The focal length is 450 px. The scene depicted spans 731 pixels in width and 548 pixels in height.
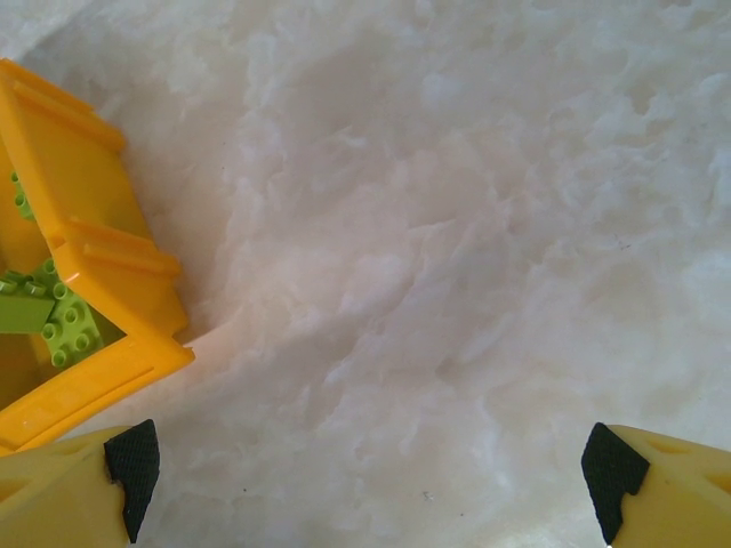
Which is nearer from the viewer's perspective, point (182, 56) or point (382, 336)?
point (382, 336)

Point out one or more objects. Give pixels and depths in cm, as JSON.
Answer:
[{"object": "lime-filled orange bin", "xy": [109, 257], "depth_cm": 18.9}]

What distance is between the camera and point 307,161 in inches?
9.36

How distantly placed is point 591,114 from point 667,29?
1.93 inches

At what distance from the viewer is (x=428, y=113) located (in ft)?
0.733

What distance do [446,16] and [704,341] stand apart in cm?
19.2

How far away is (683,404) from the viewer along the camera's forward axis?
182mm

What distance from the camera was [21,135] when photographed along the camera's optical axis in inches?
7.42

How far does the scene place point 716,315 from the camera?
18.2 cm

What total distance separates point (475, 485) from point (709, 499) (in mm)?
149

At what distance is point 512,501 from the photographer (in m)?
0.194

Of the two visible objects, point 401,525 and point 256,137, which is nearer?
point 401,525

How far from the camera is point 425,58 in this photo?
227mm

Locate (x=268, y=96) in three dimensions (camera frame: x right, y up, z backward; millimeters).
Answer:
(-54, 101, -248)

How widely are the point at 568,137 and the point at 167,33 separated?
240mm

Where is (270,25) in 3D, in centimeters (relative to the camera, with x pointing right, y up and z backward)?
(-5.4, 14.4, -25.4)

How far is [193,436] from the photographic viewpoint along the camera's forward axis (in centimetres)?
23.7

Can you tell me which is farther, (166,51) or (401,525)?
(166,51)
